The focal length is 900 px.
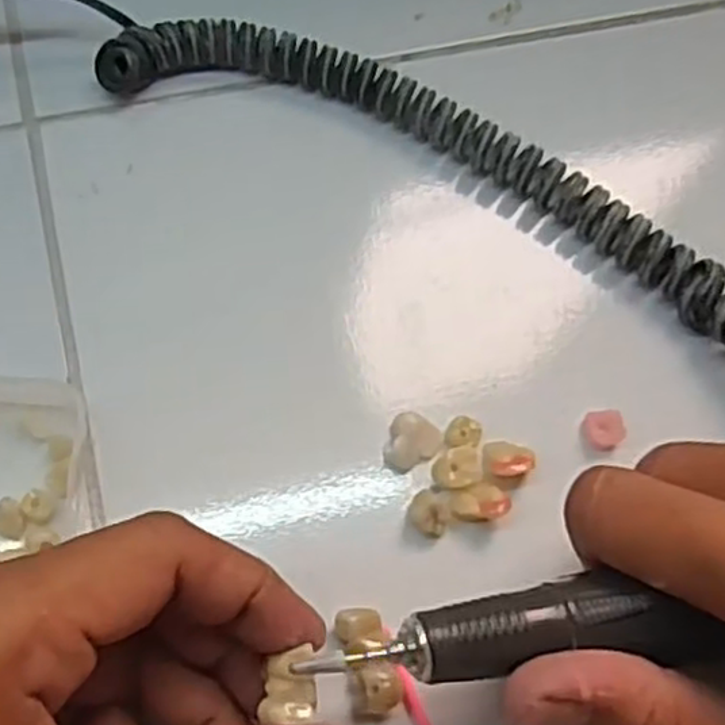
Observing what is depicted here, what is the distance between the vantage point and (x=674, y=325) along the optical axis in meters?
0.300

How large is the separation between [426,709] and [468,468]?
0.066m

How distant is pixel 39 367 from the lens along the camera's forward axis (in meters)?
0.263

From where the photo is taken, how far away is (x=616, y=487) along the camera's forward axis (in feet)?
0.741

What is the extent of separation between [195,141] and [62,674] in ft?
0.633

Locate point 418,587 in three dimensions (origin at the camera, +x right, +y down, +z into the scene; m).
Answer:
(0.014, 0.062, 0.254)

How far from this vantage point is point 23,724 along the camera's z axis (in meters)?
0.165

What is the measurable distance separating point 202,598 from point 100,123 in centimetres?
18.0

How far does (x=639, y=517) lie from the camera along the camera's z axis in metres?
0.219

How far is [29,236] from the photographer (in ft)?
0.921

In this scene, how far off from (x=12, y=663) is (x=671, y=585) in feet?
0.470

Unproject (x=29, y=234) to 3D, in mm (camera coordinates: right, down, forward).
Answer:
(-109, -42, 281)

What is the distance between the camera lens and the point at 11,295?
271 mm

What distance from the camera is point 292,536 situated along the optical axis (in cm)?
26.0

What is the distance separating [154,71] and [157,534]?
178 millimetres

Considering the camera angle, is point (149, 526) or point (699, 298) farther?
point (699, 298)

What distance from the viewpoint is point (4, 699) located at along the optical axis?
6.37 inches

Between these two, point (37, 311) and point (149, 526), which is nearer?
point (149, 526)

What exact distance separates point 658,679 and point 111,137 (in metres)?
0.228

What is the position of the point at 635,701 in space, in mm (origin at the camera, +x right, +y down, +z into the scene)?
(57, 72, 207)
